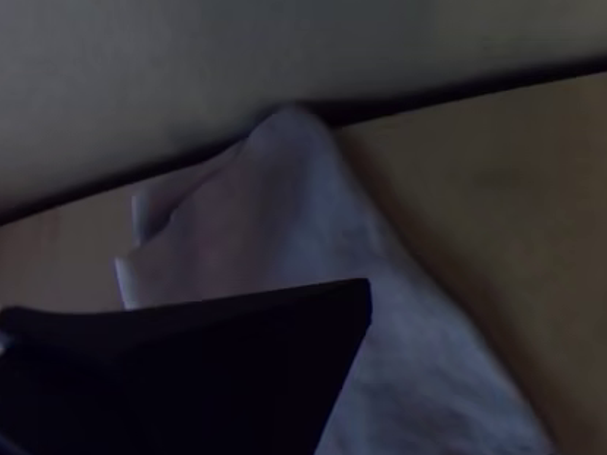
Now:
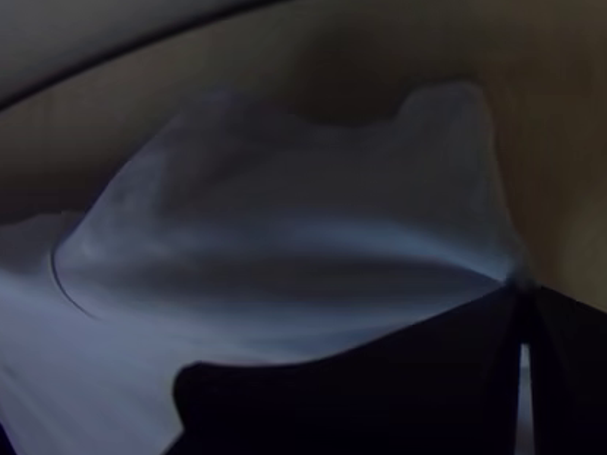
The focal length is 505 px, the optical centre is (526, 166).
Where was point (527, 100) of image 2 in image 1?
[533, 242]
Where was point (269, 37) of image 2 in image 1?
[271, 177]
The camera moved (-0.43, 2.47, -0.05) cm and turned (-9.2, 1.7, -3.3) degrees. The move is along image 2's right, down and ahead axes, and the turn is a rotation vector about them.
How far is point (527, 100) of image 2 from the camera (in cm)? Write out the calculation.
In image 1: (533, 242)
Lens distortion: small
Without the rotation = (533, 242) rotated by (9.2, -1.7, 3.3) degrees = (516, 160)
Parallax in y = 160 − 100 = 60 px
Pixels from centre = 160 − 166 = -6 px
Depth = (focal length × move down − pixels from centre × move ahead) ÷ parallax = (505 × 2.47 − (-6) × (-0.05)) ÷ 60 = (1247.35 − 0.3) ÷ 60 = 1247.05 ÷ 60 = 20.8 cm
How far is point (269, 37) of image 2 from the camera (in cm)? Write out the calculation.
In image 1: (271, 177)
Lens distortion: too large to triangulate
Depth by eye ≈ 20.9 cm
